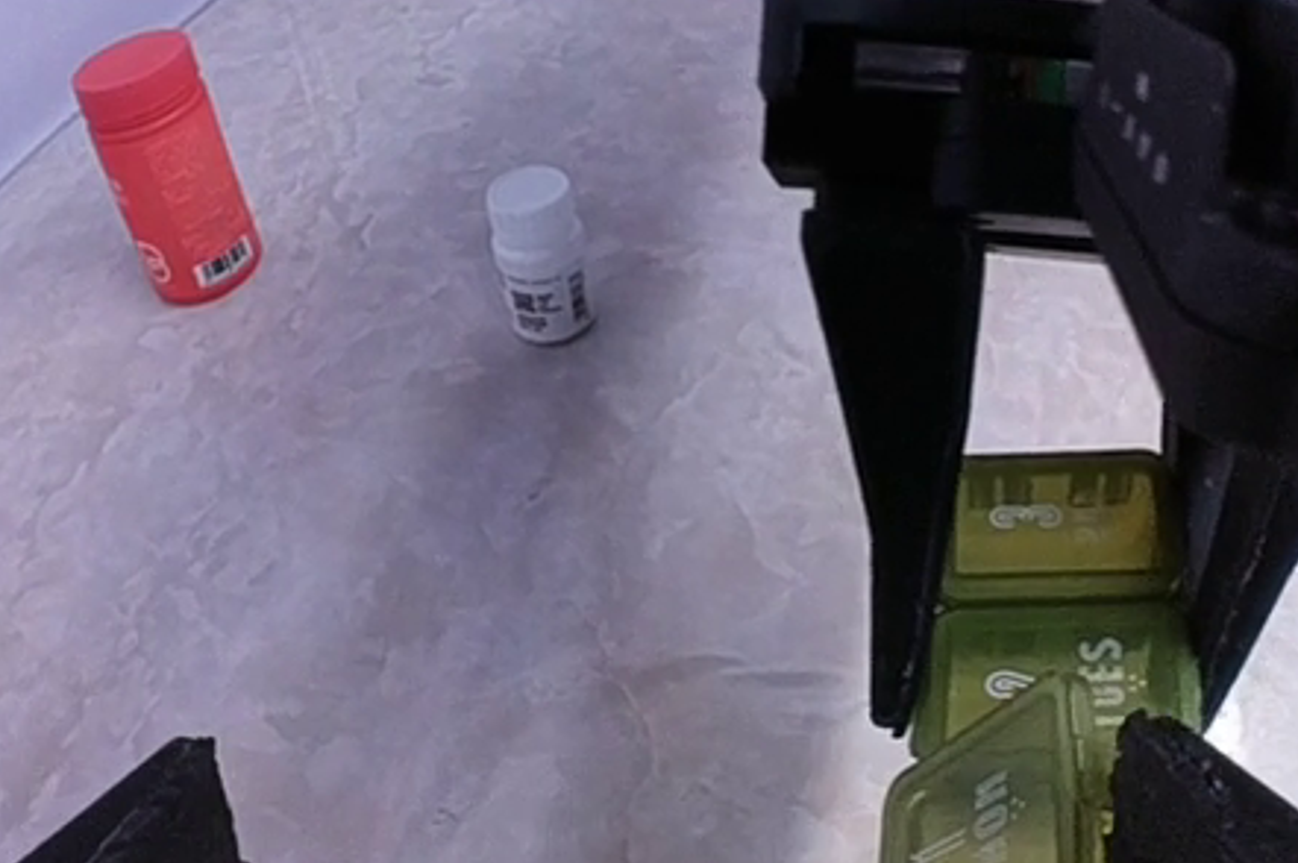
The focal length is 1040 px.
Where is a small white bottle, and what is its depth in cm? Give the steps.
Position in the image: (541, 248)
Edge pixels: (520, 169), (563, 342)
Size in pixels = √((563 - 520)² + (342 - 169)²) = 178 px
Physical size ≈ 6.5 cm
Distance from the camera = focal length × physical size / size in pixels = 1040 × 6.5 / 178 = 38.0 cm
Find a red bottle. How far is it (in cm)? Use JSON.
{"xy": [142, 95], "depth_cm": 35.8}
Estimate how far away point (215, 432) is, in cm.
35.5
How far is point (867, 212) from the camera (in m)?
0.12
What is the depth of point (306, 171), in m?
0.49
